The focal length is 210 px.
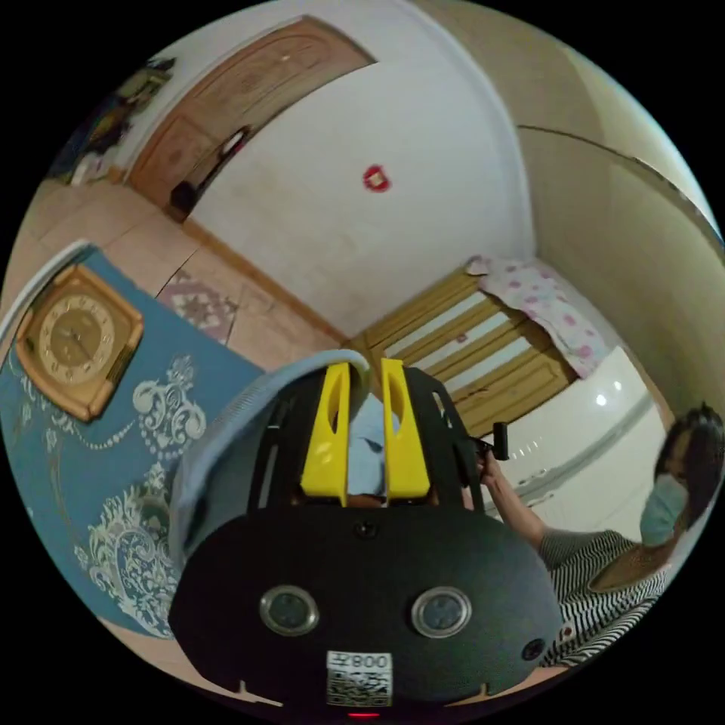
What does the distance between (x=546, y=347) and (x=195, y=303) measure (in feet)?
8.767

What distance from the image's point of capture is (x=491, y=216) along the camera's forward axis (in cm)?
163.9

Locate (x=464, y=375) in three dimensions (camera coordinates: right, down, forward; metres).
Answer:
(0.850, 0.059, 1.690)

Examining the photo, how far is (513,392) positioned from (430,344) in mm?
898

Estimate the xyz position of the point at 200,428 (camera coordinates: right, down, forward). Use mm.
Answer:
(-456, 167, 477)

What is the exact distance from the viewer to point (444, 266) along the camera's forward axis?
208.3cm

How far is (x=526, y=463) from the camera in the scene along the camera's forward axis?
3.586ft

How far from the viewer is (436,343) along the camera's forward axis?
6.483ft

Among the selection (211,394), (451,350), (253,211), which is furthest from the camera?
(451,350)

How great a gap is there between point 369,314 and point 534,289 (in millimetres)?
1761

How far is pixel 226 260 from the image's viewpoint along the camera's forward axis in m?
1.509

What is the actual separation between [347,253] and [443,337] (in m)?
1.201

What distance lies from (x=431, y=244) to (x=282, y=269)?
1.466 metres

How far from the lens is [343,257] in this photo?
71.62 inches

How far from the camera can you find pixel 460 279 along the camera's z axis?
82.09 inches

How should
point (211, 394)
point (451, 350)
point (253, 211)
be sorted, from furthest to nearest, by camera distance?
point (451, 350) > point (253, 211) > point (211, 394)

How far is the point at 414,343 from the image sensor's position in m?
2.109

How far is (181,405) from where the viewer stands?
454 millimetres

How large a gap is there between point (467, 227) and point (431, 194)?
0.548 m

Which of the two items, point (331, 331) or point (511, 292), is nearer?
point (511, 292)

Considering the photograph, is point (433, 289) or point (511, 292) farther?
point (433, 289)

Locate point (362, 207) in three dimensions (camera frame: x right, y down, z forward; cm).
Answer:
(-0.8, -134.5, 148.1)
